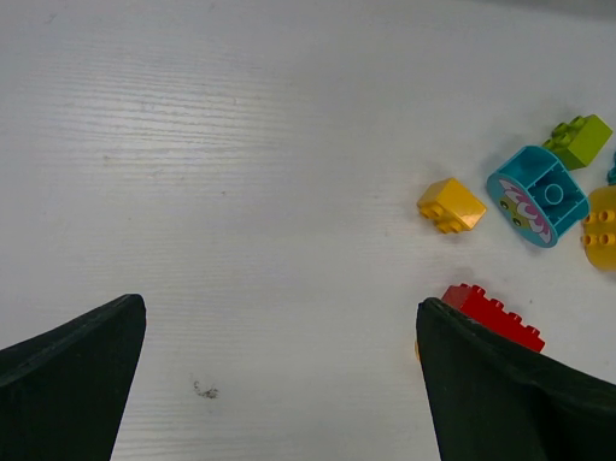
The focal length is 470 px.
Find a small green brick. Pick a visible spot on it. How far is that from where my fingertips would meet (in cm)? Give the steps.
Where the fingertips would meet: at (276, 306), depth ≈ 14.9 cm
Small green brick: at (576, 142), depth ≈ 30.9 cm
Forward = object depth − fingertip depth = 30.9 − 14.9 = 16.0 cm
Right of the fingertips ≈ 19.3 cm
Down from the fingertips ≈ -9.0 cm
Straight-line distance = √(forward² + right² + down²) = √(16.0² + 19.3² + (-9.0)²) = 26.6 cm
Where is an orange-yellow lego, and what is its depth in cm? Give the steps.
Position in the image: (447, 202)
Edges: (429, 187), (472, 227)
Span in pixels = √((472 − 429)² + (227 − 187)²) = 59 px
Actual span ≈ 3.9 cm
Depth = focal length × actual span ÷ span in pixels = 470 × 3.9 ÷ 59 = 31.1 cm
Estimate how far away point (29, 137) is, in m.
0.29
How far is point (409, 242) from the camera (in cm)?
32.3
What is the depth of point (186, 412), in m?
0.30
